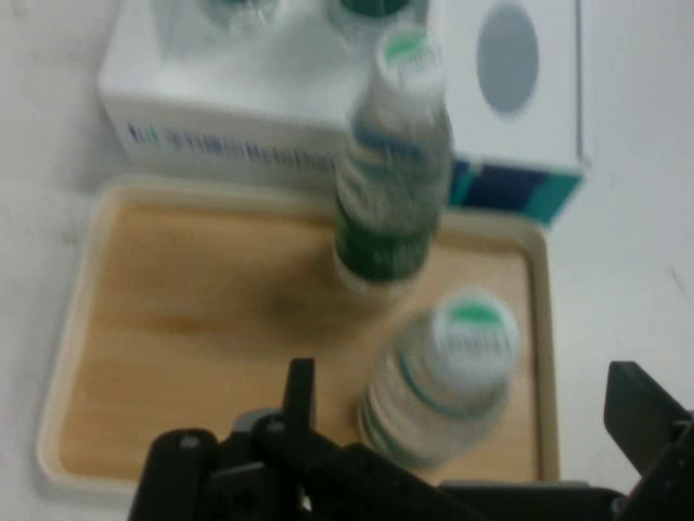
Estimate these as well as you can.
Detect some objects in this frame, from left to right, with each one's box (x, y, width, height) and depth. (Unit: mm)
wooden tray: [37, 181, 521, 311], 427 mm
white cardboard box: [99, 0, 492, 216], 489 mm
clear plastic water bottle: [335, 25, 117, 273], 313 mm
clear plastic water bottle: [360, 293, 158, 175], 248 mm

